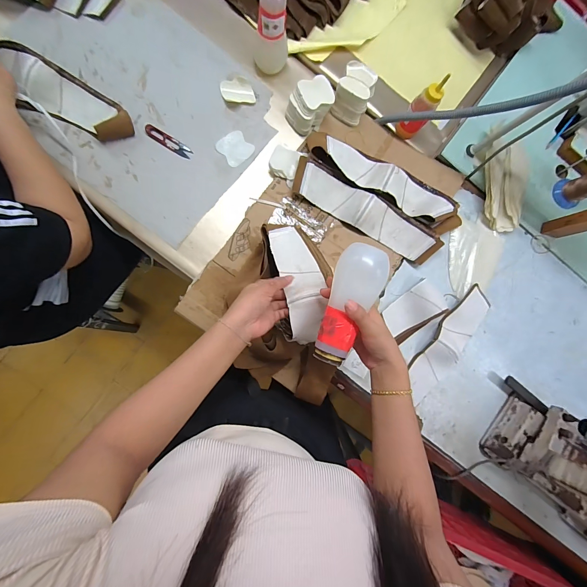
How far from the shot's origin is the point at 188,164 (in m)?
0.614

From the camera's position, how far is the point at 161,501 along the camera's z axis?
213mm

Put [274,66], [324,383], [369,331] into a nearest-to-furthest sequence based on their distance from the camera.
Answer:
[369,331]
[324,383]
[274,66]

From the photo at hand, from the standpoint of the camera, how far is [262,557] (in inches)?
7.48

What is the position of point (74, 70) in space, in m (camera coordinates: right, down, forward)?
(-0.439, -0.447, 0.595)

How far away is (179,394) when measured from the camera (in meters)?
0.367

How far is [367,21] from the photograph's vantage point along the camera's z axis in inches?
26.63

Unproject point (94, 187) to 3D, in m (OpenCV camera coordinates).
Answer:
(-0.392, -0.210, 0.587)

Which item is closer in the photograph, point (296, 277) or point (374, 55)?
point (296, 277)

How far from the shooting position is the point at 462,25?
26.63 inches

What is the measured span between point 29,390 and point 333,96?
1.532 meters

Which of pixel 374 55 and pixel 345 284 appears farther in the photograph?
pixel 374 55

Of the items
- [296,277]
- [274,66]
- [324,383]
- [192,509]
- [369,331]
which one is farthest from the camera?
[274,66]

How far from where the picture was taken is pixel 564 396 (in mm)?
662

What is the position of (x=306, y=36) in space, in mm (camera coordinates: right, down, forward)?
(30, -565, 654)

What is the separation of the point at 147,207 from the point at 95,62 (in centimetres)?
31.8

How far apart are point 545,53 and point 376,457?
0.958 meters

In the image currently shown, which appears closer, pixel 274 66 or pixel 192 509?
pixel 192 509

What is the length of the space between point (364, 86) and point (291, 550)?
2.366 ft

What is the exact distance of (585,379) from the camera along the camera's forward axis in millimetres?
675

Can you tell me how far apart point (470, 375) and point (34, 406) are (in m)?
1.595

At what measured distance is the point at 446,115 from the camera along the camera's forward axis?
1.934ft

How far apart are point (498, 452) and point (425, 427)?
150 mm
